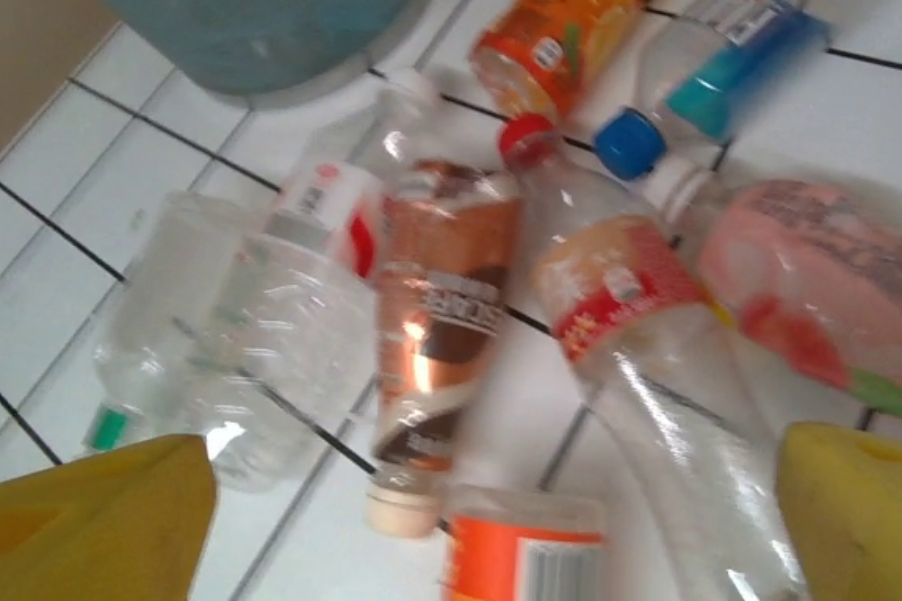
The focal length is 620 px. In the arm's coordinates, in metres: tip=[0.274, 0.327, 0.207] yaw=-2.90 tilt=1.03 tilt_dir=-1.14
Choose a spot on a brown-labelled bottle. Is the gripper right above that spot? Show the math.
Brown-labelled bottle: at (429, 338)
Where the gripper would land: (633, 545)
Offset right in the picture ~ -0.067 m
Offset up in the picture ~ 0.077 m
Picture right, in the arm's axes = (cos(yaw), sin(yaw)) = (cos(-2.90), sin(-2.90)) = (-0.971, -0.239)
Picture up, in the arm's axes = (-sin(yaw), cos(yaw)) = (0.239, -0.971)
Move = offset right * picture right + offset up * picture up = -0.067 * (-0.971, -0.239) + 0.077 * (0.239, -0.971) = (0.083, -0.059) m
New position = tip + move = (0.274, 0.327) + (0.083, -0.059) = (0.357, 0.268) m
Length of the move = sqrt(0.083**2 + (-0.059)**2) = 0.102 m
Lined up (within 0.02 m)? 0.102 >= 0.02, so no
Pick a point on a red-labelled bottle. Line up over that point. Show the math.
Red-labelled bottle: at (620, 288)
Where the gripper would land: (633, 545)
Offset right in the picture ~ 0.014 m (as if seen from straight overhead; perspective puts the point's pixel left of the landing spot)
Offset up in the picture ~ 0.082 m
Picture right, in the arm's axes = (cos(yaw), sin(yaw)) = (cos(-2.90), sin(-2.90)) = (-0.971, -0.239)
Picture up, in the arm's axes = (-sin(yaw), cos(yaw)) = (0.239, -0.971)
Move = offset right * picture right + offset up * picture up = 0.014 * (-0.971, -0.239) + 0.082 * (0.239, -0.971) = (0.006, -0.083) m
New position = tip + move = (0.274, 0.327) + (0.006, -0.083) = (0.280, 0.244) m
Length of the move = sqrt(0.006**2 + (-0.083)**2) = 0.083 m
Already lined up (within 0.02 m)? 0.083 >= 0.02, so no
